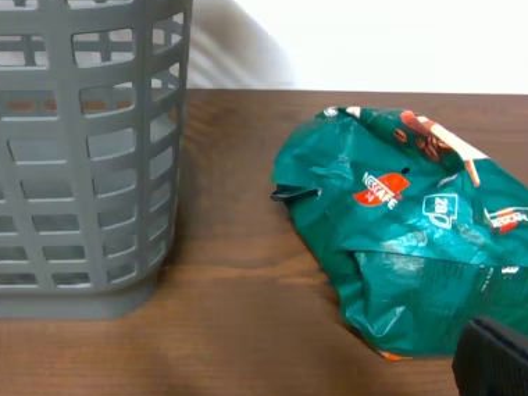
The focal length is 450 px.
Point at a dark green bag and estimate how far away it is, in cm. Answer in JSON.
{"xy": [442, 246], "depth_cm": 23.5}
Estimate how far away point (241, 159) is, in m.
0.47
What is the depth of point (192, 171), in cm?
45.1
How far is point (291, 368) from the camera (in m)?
0.27
